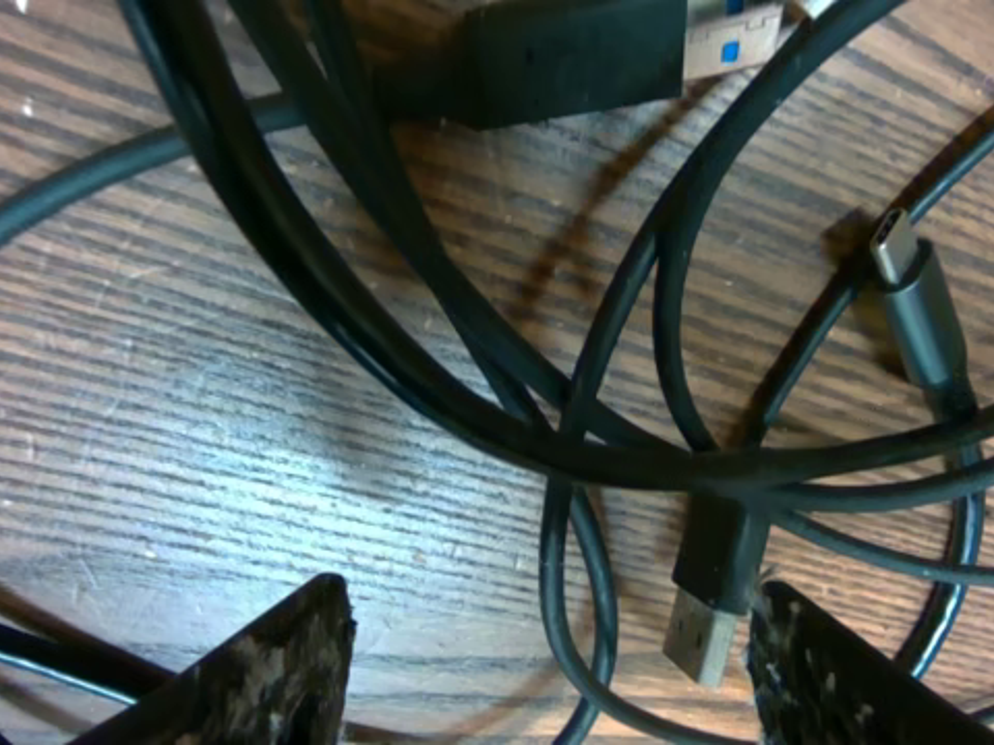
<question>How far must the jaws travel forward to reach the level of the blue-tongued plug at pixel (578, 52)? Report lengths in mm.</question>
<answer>17</answer>
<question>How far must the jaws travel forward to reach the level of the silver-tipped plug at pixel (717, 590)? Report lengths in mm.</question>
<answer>6</answer>
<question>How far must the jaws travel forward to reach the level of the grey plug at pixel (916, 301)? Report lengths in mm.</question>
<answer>20</answer>
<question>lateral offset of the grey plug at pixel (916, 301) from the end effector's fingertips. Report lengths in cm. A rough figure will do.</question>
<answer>5 right</answer>
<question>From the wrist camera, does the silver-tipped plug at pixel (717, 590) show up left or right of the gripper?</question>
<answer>right</answer>
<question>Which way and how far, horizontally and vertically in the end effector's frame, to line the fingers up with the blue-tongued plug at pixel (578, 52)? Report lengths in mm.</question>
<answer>3 right / 71 up</answer>
